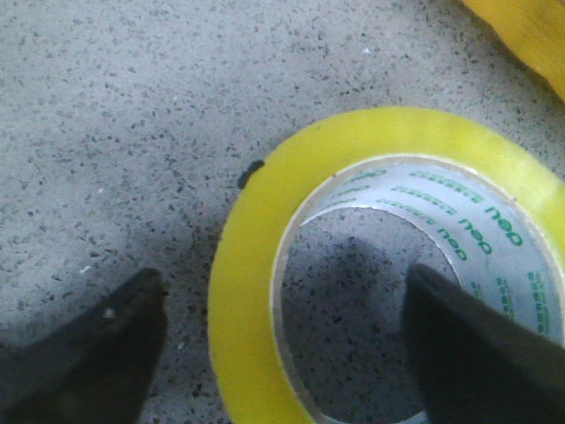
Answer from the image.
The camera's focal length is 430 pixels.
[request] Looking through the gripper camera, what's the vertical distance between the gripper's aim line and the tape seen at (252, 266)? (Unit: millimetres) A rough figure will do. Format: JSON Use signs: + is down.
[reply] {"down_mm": -18}
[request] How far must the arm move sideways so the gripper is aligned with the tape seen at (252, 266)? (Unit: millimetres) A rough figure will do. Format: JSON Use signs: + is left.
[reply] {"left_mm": 7}
